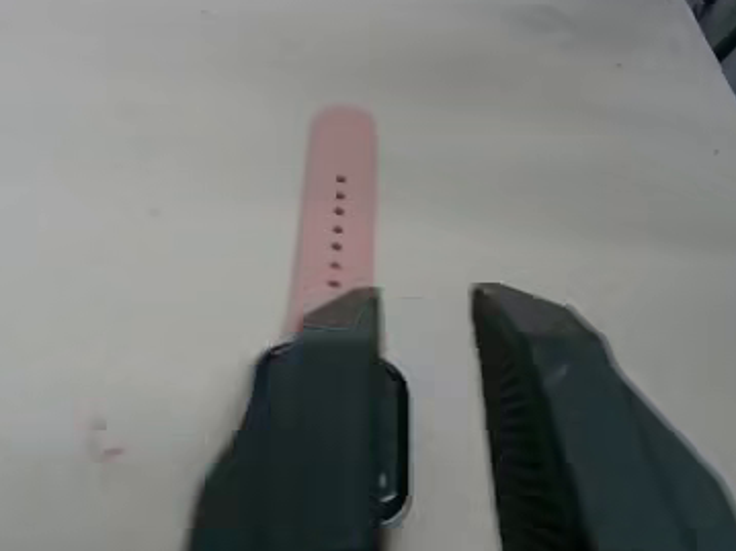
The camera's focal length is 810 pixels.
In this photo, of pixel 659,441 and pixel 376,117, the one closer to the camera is pixel 659,441.
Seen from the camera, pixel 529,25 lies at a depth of 0.304m.
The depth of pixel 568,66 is 0.289m.
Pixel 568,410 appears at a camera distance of 0.070m.
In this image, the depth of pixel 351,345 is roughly 0.077m.
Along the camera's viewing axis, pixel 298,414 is 0.069m out.
